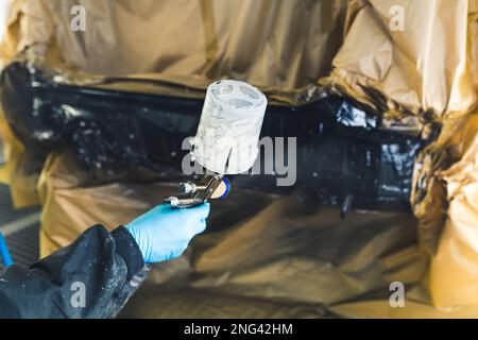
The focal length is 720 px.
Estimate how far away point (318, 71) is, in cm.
130.0
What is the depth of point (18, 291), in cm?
93.4
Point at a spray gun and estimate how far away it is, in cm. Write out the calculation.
Location: (223, 140)
Opposite edges: (194, 205), (248, 84)
Size in pixels = √((248 − 194)² + (205 − 84)²) = 133 px
True size ≈ 18.6 cm
Depth = focal length × true size ÷ size in pixels = 720 × 18.6 ÷ 133 = 100.7 cm
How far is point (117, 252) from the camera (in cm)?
99.2
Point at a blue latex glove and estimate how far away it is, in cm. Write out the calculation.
Location: (167, 231)
Opposite edges: (136, 242), (208, 213)
Size in pixels = √((208 − 136)² + (242 − 213)²) = 78 px
True size ≈ 11.7 cm
Depth = focal length × true size ÷ size in pixels = 720 × 11.7 ÷ 78 = 108.0 cm
